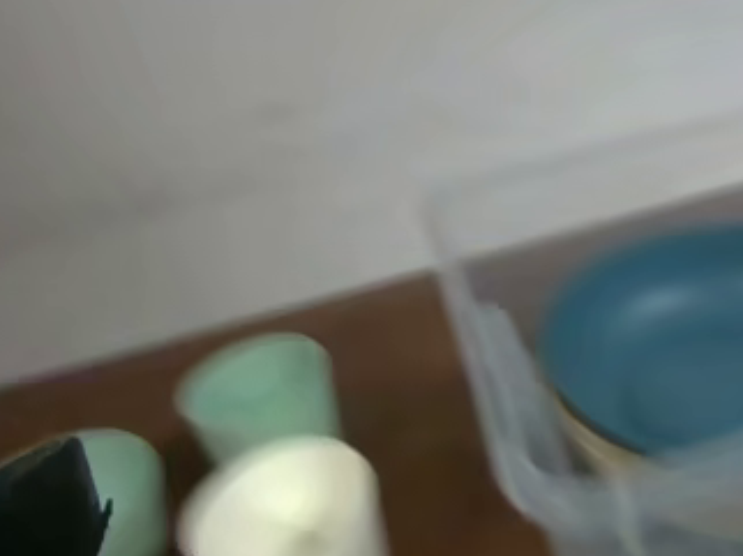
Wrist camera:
<question>side-to-side offset of the blue bowl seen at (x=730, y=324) from fingertips
A. right: 16 cm
B. left: 16 cm</question>
<answer>A. right: 16 cm</answer>
<question>How much reach is still needed along the approach axis to get level with the blue bowl?
A. 14 cm
B. 29 cm
C. 6 cm
D. 3 cm</question>
<answer>B. 29 cm</answer>
